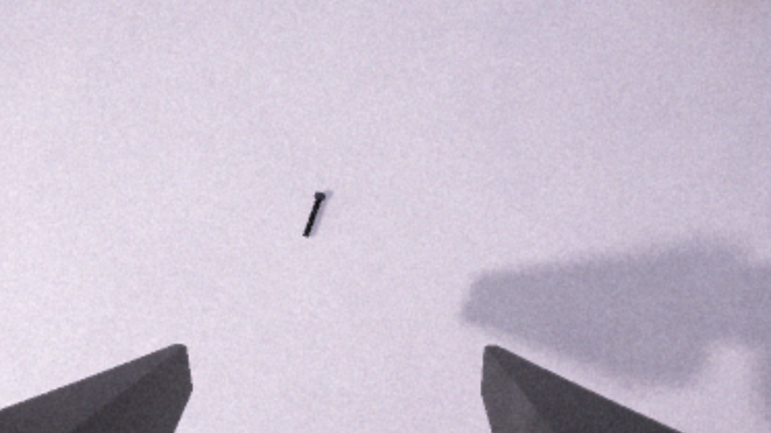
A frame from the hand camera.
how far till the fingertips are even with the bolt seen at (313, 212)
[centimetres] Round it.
9
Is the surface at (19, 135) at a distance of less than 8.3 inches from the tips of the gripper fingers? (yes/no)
no
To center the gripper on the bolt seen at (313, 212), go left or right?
left
